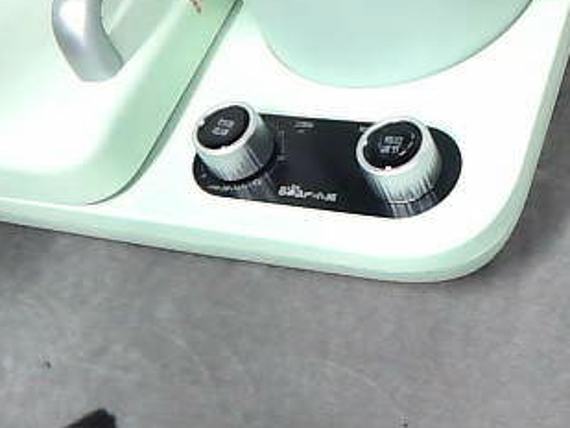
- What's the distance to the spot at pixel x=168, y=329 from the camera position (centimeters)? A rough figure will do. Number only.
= 43
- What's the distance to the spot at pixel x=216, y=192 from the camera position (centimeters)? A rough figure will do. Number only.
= 40
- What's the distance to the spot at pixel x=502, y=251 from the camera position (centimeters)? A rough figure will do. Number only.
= 38
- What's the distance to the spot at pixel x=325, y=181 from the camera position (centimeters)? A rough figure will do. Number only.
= 37
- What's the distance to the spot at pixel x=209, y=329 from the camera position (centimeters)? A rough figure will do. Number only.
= 42
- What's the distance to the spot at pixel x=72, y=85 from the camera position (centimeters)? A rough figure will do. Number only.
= 43
